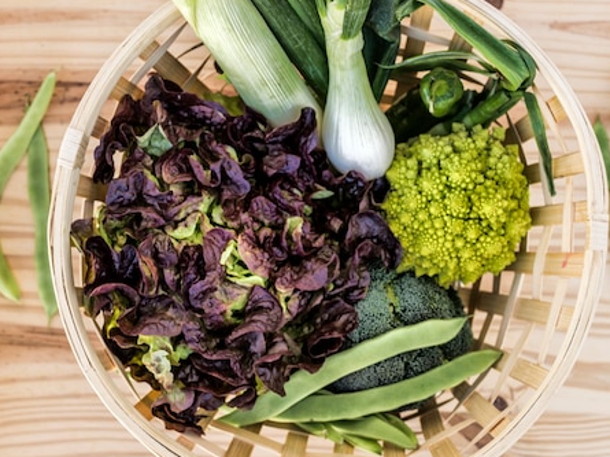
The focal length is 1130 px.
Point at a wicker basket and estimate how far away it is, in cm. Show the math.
Position in the image: (495, 302)
Edge pixels: (59, 302), (598, 294)
Apparent size = sqrt((598 - 59)**2 + (302 - 294)**2) = 539 px
True size ~ 42.4 cm
Distance = focal length * true size / apparent size = 1130 * 42.4 / 539 = 88.9 cm
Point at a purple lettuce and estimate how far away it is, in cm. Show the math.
Position in the image: (224, 249)
Edge pixels: (174, 84), (254, 400)
Apparent size = sqrt((254 - 174)**2 + (400 - 84)**2) = 326 px
True size ~ 24.0 cm
Distance = focal length * true size / apparent size = 1130 * 24.0 / 326 = 83.2 cm
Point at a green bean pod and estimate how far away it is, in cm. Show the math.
Position in the image: (348, 367)
Edge pixels: (225, 422), (464, 317)
Apparent size = sqrt((464 - 225)**2 + (422 - 317)**2) = 261 px
True size ~ 20.0 cm
Distance = focal length * true size / apparent size = 1130 * 20.0 / 261 = 86.6 cm
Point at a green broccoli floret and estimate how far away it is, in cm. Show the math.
Position in the image: (458, 203)
Edge pixels: (450, 284), (462, 125)
Apparent size = sqrt((462 - 450)**2 + (284 - 125)**2) = 159 px
True size ~ 12.2 cm
Distance = focal length * true size / apparent size = 1130 * 12.2 / 159 = 86.7 cm
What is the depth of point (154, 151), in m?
0.835
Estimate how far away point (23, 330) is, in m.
0.994
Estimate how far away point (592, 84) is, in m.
0.985
